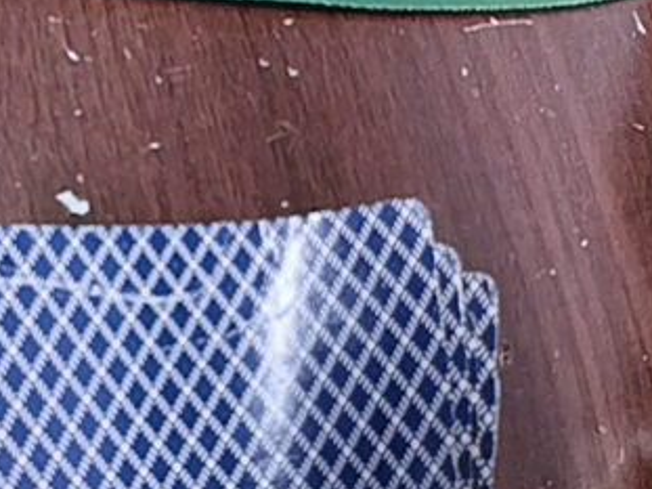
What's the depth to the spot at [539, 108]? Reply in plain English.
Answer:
It's about 13.5 centimetres away.
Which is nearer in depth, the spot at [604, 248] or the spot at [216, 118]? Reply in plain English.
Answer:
The spot at [216, 118] is nearer the lens.
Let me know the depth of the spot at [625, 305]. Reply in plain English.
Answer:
Depth: 13.5 centimetres.
